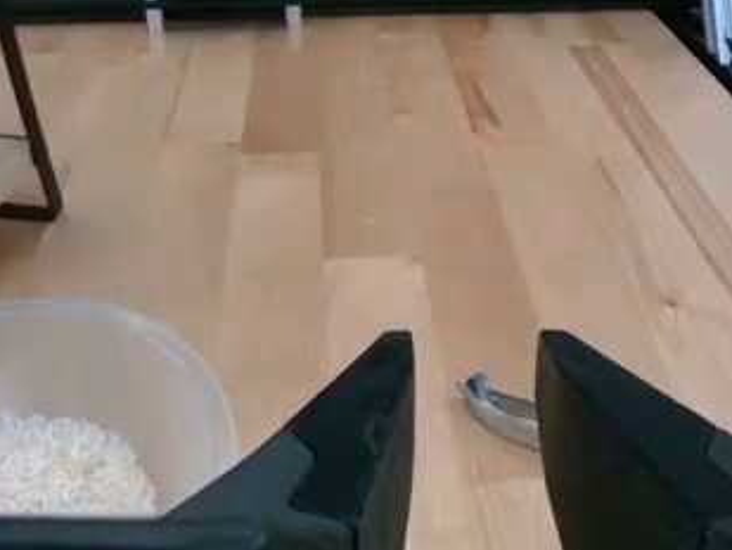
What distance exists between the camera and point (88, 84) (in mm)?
516

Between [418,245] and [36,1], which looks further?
[36,1]

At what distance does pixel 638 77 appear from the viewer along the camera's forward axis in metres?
0.523

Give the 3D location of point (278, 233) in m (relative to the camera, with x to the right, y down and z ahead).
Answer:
(-0.044, -0.021, 0.390)

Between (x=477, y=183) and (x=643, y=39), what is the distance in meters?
0.251

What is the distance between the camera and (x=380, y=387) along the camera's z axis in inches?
3.38

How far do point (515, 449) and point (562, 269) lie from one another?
11.0 centimetres

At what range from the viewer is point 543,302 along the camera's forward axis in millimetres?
349

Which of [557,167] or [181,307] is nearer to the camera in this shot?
[181,307]

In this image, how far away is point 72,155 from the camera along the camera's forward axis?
0.450m

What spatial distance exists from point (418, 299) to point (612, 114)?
0.717 feet

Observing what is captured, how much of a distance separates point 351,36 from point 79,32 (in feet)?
0.682

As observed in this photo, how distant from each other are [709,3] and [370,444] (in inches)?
22.85

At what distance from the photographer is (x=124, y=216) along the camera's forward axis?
1.320ft

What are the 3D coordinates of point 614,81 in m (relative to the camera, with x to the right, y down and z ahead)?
(0.172, -0.133, 0.516)

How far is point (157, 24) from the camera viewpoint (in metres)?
0.577

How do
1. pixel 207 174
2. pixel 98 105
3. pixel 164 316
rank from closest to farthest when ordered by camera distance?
pixel 164 316 < pixel 207 174 < pixel 98 105

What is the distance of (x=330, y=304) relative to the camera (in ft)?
1.146

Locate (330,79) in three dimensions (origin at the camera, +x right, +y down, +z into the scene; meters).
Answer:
(-0.024, -0.134, 0.521)

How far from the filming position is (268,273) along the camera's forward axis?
14.41 inches

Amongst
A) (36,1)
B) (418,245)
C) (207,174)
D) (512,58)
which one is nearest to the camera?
(418,245)

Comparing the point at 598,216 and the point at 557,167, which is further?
the point at 557,167

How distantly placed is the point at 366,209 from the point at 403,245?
3.6cm
